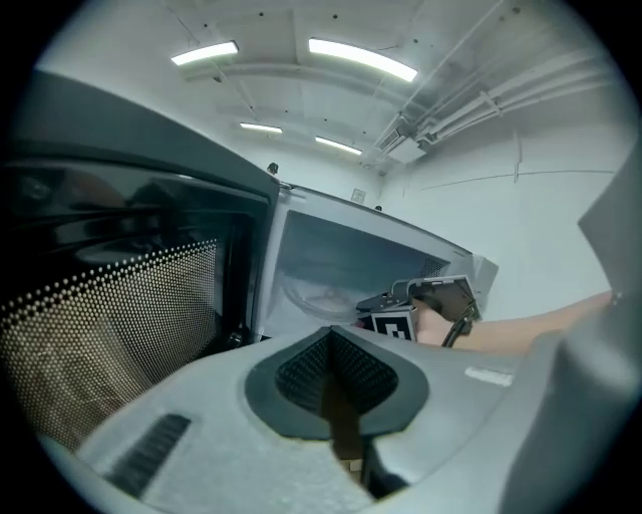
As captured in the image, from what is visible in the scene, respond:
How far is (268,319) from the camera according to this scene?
0.23 meters

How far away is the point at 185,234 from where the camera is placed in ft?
0.24

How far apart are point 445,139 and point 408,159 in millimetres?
950

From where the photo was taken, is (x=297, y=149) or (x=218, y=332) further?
(x=297, y=149)

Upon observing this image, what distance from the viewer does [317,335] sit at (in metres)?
0.09

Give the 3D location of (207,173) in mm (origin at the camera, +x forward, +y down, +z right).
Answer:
(62, -43, -61)

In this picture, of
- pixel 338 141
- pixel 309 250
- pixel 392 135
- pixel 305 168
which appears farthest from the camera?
pixel 305 168

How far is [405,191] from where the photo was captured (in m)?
3.24

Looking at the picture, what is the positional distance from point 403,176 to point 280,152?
146.11 inches

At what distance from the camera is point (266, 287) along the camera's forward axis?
0.20m

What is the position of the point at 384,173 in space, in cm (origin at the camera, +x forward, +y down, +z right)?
(456.1, -276.0, 205.0)

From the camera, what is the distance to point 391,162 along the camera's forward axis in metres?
3.76

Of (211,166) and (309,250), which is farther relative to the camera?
(309,250)

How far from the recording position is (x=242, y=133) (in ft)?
12.40

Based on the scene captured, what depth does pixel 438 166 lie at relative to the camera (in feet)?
7.14

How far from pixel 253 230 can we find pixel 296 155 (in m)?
5.19

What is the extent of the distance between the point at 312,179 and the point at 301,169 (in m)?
0.47
